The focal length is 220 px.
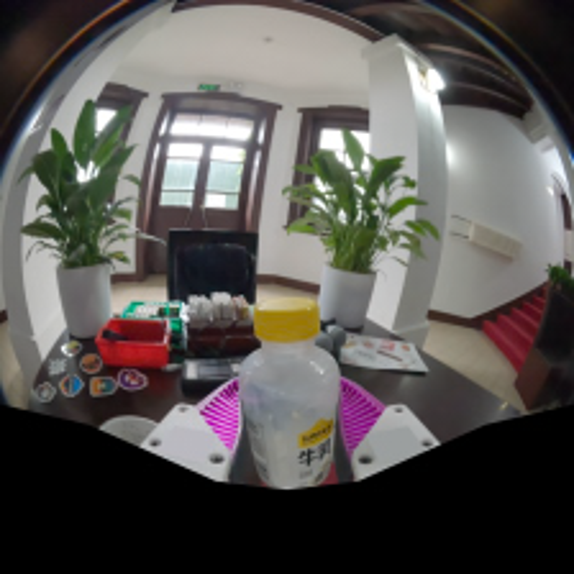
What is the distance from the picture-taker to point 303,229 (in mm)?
684

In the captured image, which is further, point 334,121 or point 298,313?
point 334,121

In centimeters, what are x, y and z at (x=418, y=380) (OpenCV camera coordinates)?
(27.3, 19.6, 37.7)

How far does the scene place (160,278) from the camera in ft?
10.04

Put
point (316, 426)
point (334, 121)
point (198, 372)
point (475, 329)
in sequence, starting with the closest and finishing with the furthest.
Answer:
point (316, 426), point (198, 372), point (475, 329), point (334, 121)

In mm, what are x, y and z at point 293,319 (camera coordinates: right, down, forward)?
(2, 14, 98)

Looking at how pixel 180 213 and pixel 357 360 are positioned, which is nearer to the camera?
pixel 357 360

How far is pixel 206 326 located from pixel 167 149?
3614mm

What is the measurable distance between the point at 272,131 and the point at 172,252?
9.962 feet

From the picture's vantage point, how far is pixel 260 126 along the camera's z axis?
2.97 metres

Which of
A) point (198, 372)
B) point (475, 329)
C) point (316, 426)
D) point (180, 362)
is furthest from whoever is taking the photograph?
point (475, 329)

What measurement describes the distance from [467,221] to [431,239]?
2.11 m

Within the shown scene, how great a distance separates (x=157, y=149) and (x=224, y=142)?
110.4 cm

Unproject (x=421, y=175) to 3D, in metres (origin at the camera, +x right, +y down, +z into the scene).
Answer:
(0.804, -0.666, 1.044)

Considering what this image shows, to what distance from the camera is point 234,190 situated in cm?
332.2

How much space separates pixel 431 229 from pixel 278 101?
11.781ft

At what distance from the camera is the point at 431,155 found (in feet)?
3.44

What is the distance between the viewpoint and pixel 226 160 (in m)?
3.10

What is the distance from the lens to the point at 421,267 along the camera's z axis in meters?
1.22

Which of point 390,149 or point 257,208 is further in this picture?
point 257,208

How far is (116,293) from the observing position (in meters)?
2.22

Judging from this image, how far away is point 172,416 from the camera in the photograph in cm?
7.9

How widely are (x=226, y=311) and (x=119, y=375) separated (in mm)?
263
